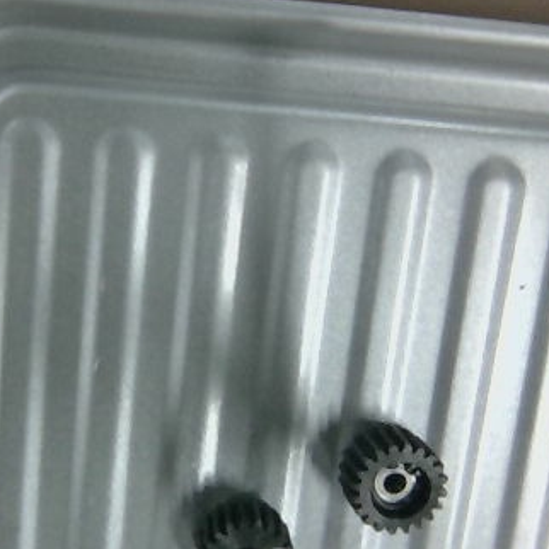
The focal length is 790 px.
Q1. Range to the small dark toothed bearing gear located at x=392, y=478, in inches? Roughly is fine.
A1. I'd say 7 in.

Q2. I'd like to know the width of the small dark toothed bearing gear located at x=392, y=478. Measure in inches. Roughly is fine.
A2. The small dark toothed bearing gear located at x=392, y=478: about 1 in.

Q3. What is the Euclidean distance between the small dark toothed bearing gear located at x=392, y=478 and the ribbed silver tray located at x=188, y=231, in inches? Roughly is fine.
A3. approx 3 in

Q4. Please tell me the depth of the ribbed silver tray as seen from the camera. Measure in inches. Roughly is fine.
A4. About 7 in.

